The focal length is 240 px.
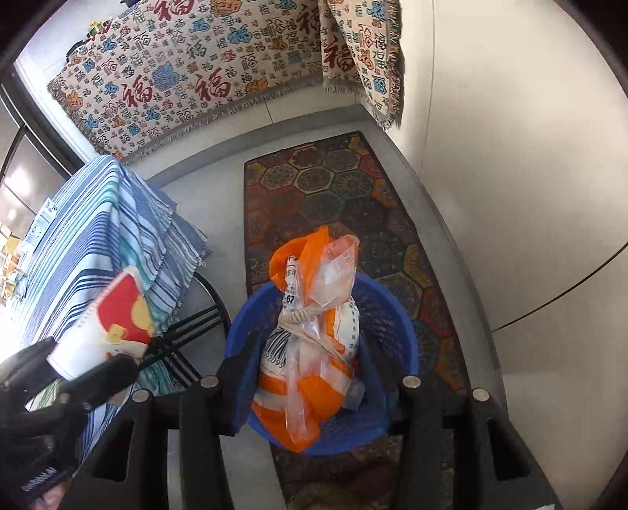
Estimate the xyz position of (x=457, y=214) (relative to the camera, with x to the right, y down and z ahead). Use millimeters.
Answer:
(292, -114, 409)

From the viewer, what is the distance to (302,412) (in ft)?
0.297

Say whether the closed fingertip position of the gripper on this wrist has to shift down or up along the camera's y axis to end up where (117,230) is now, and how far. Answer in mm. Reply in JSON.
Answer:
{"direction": "up", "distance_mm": 86}

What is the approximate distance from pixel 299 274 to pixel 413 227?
573 millimetres

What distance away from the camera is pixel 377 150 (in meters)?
0.740

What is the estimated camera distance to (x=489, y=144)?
24.2 cm

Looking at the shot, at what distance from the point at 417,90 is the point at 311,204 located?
43.5cm

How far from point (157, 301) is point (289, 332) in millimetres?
317

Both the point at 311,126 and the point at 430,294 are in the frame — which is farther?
the point at 311,126

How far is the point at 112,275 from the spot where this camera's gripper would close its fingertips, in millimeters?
237

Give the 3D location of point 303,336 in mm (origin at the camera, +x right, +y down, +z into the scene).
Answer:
(-3, 28, 101)

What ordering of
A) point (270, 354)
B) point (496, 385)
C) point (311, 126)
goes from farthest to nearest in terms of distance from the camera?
point (311, 126), point (496, 385), point (270, 354)

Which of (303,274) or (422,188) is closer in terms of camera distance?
(303,274)

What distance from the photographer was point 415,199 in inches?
24.89

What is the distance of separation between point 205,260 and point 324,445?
1.997ft

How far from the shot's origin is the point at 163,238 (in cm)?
37.8

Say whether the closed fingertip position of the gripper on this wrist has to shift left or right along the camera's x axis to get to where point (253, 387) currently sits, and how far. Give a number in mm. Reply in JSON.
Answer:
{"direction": "left", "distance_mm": 25}

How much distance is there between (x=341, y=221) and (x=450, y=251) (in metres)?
0.304

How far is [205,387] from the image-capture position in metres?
0.069

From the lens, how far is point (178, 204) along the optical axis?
82.4 cm

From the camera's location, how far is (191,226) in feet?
1.909

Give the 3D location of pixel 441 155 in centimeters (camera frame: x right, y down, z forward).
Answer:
(25.9, -23.1, 39.2)

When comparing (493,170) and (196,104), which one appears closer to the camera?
(493,170)

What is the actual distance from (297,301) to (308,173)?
0.718 meters

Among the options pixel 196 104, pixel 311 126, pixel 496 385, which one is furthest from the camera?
pixel 311 126

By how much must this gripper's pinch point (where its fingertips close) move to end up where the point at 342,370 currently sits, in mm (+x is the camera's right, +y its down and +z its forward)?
(13, 8, -28)

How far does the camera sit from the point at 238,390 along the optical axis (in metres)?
0.073
